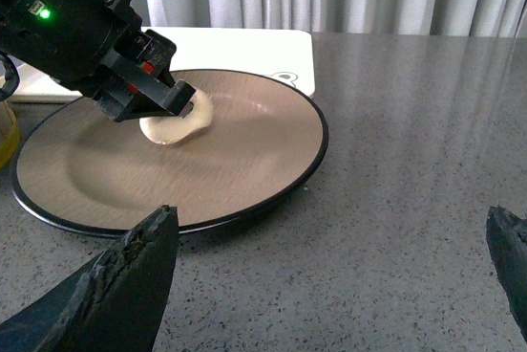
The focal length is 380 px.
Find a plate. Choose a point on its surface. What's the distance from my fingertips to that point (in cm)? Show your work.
Where the fingertips would meet: pixel (322, 217), depth ≈ 10.0 cm
Plate: pixel (89, 175), depth ≈ 27.1 cm
Ahead = object depth − fingertip depth = 27.1 − 10.0 = 17.1 cm
Right of the fingertips ≈ -15.4 cm
Down from the fingertips ≈ 0.9 cm
Straight-line distance = √(ahead² + right² + down²) = √(17.1² + (-15.4)² + 0.9²) = 23.0 cm
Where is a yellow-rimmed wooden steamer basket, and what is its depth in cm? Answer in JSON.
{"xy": [2, 127], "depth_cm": 32.9}
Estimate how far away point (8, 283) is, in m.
0.226
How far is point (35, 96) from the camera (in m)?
0.427
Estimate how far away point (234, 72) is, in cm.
38.1
